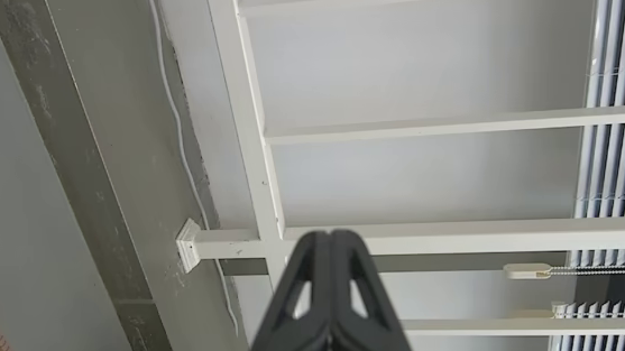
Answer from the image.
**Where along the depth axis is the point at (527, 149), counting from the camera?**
103.7 cm

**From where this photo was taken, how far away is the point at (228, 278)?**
115.5 cm

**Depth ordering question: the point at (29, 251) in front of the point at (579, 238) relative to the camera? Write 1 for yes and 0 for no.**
1

